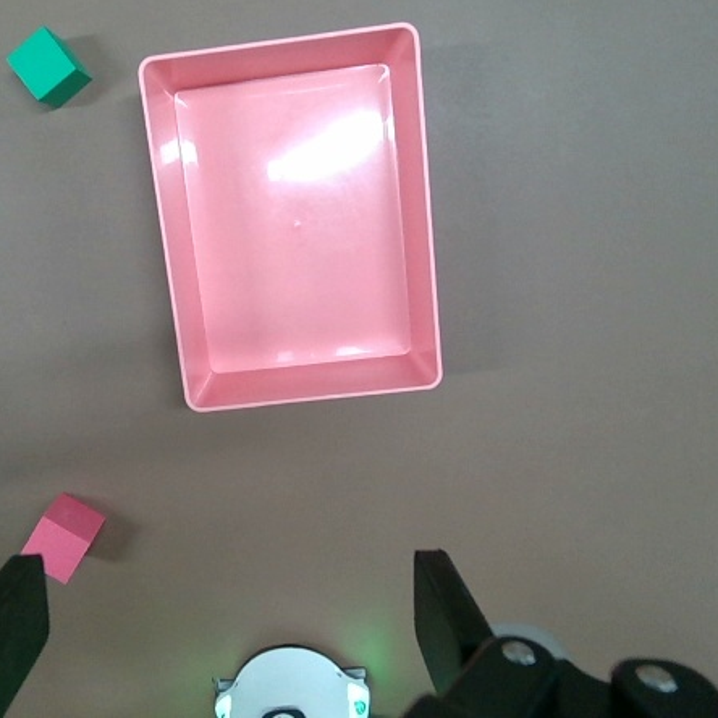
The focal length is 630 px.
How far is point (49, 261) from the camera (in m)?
0.673
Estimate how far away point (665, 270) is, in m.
0.645
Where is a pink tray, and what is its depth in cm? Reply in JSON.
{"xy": [288, 144], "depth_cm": 63.8}
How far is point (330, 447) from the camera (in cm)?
70.1
